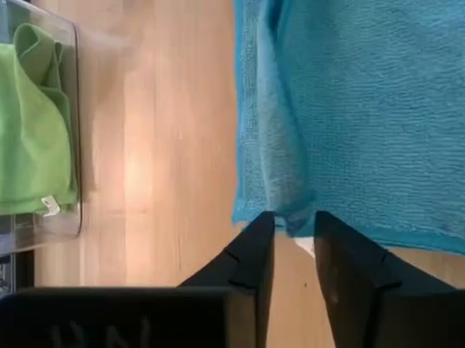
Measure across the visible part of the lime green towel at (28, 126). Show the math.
True size: about 20.6 cm
Opposite edges: (27, 24), (29, 212)
Size in the image = sqrt((29 - 27)^2 + (212 - 24)^2) = 188 px
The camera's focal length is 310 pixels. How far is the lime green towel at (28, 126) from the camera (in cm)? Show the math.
Distance from the camera = focal length * true size / size in the image = 310 * 20.6 / 188 = 34.0 cm
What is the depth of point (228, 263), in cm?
7.0
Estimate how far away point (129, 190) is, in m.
0.262
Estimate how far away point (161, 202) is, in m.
0.233
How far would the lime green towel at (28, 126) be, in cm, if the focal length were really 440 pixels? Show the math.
Distance from the camera = focal length * true size / size in the image = 440 * 20.6 / 188 = 48.2 cm
